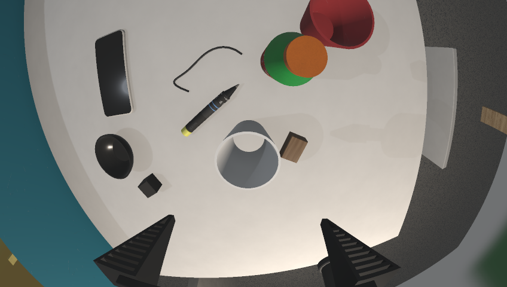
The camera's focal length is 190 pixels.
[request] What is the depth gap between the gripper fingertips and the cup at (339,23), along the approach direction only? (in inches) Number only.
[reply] 6.8
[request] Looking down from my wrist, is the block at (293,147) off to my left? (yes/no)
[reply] no
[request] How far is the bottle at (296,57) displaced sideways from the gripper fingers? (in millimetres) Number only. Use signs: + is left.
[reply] -33
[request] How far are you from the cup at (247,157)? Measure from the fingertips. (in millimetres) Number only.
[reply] 184
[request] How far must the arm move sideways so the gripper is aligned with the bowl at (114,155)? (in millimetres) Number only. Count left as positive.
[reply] 282
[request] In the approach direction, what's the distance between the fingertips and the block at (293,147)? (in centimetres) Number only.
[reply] 17.8
